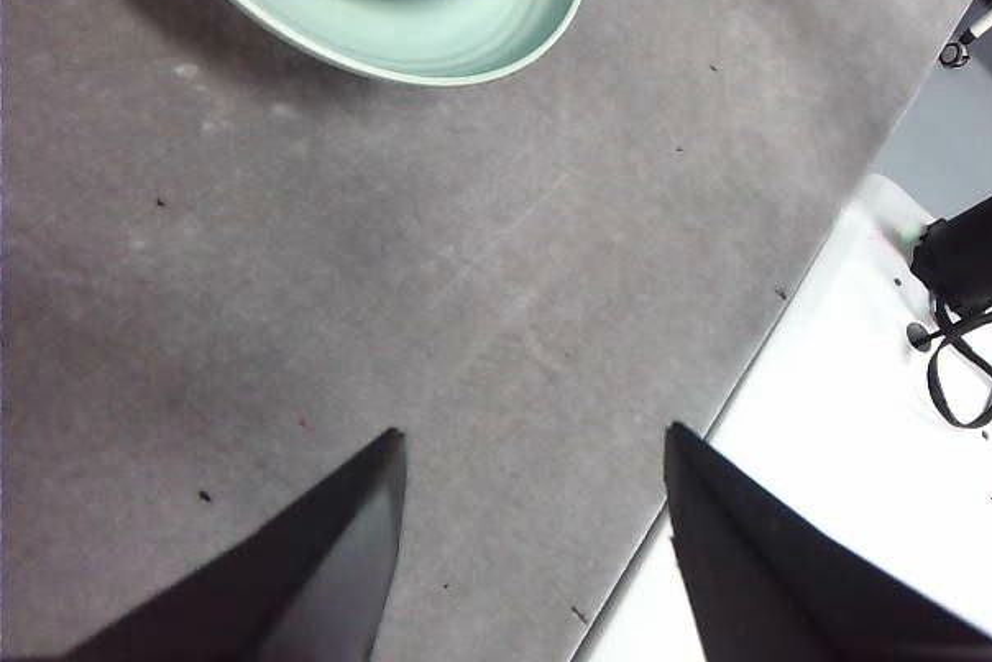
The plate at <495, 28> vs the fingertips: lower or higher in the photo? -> higher
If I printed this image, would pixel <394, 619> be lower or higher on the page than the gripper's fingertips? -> lower
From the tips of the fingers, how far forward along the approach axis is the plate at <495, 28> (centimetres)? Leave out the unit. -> 30.0
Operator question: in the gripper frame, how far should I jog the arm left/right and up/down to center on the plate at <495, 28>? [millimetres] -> 23 to the left, 52 up
